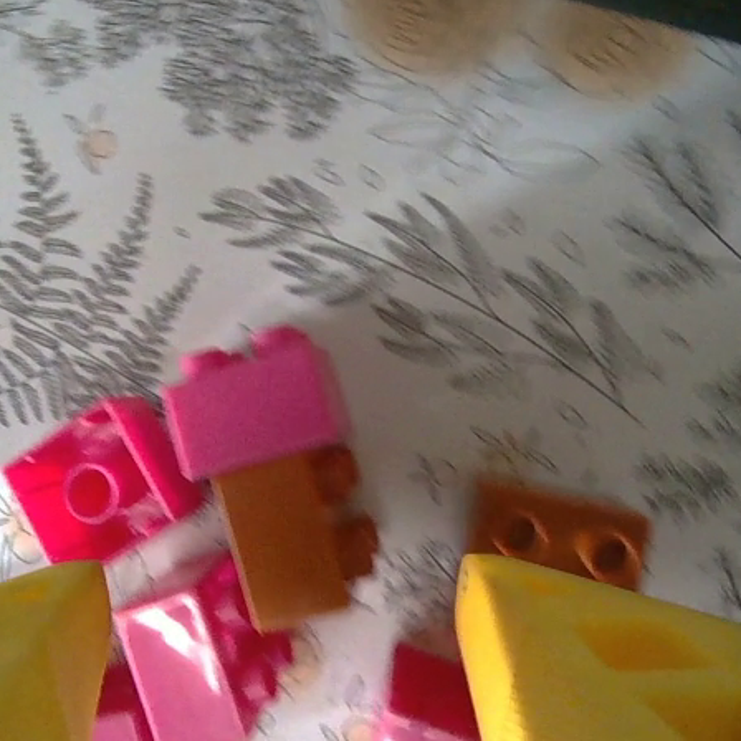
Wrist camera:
Without moving the gripper, would the orange-brown lego near (578,535) need to be moved left to get in line with it? Yes or no? Answer: yes
The bright pink lego near (100,485) must be brought in line with the gripper. Does it move left or right in the image? Answer: right
Horizontally, is the pink brick near (202,665) on the left of the gripper? Yes or no? Answer: yes
Assuming the bright pink lego near (100,485) stays put, should the pink brick near (202,665) be carried down or up in the picture to reach it? Answer: up
Along the gripper's pointing axis, does a displacement of 0.04 meters leave the fingertips short of the plane level with the pink brick near (202,665)? Yes or no? Answer: no
In the image, to move the pink brick near (202,665) to the orange-brown lego near (578,535), is the direction down or up? Answer: up
